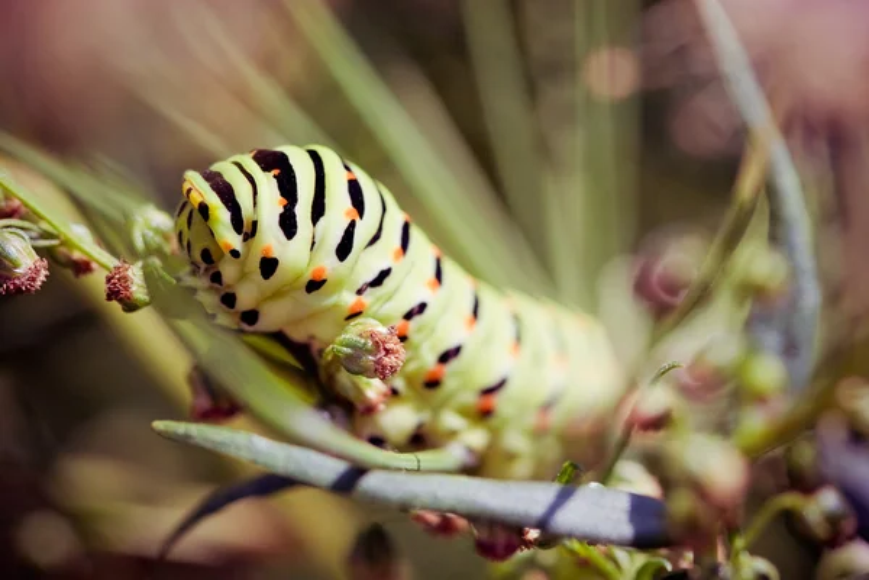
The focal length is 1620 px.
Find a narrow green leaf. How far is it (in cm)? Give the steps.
Position in the image: (271, 387)
Endpoints: (144, 268), (462, 469)
Apparent span = √((462 − 144)² + (469 − 268)²) = 376 px
Real span ≈ 1.6 cm
Depth = focal length × real span / apparent span = 1620 × 1.6 / 376 = 6.9 cm
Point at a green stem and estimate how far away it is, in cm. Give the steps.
Position in the image: (724, 234)
Endpoints: (659, 342), (766, 137)
Apparent span = √((766 − 659)² + (342 − 137)²) = 231 px
Real span ≈ 1.2 cm
Depth = focal length × real span / apparent span = 1620 × 1.2 / 231 = 8.4 cm
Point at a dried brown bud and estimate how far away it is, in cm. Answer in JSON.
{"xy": [668, 270], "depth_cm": 10.3}
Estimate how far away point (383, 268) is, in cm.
7.6
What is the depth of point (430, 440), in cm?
8.5
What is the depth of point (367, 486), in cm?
6.9
